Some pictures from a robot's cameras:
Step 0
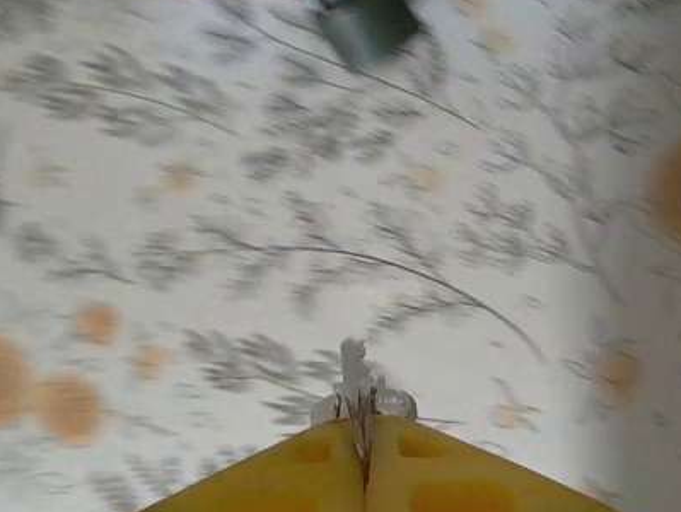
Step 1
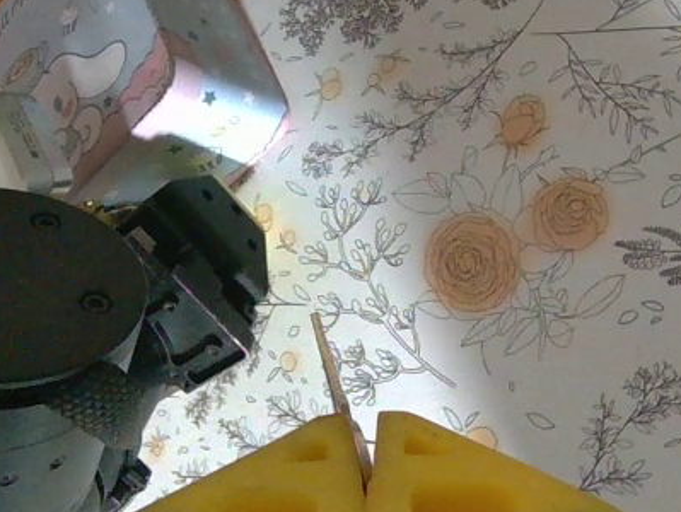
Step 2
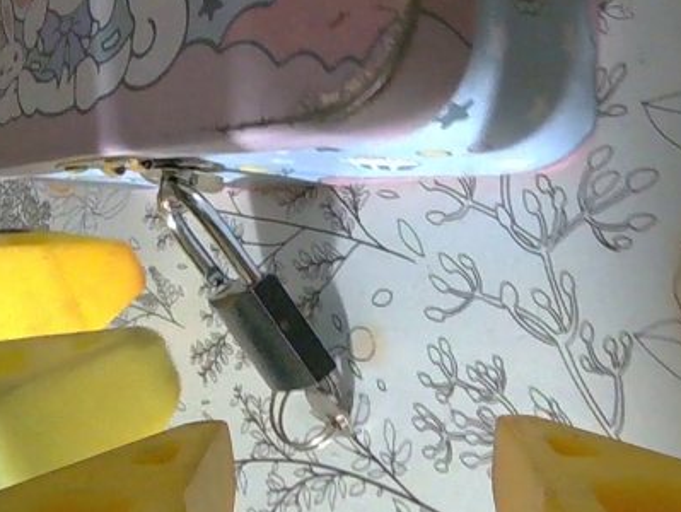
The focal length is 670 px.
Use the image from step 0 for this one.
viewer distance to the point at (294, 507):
75 mm
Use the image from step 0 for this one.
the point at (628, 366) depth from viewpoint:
229 mm
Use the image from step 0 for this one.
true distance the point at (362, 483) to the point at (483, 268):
173 mm
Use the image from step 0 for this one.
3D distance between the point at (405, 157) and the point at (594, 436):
117 mm
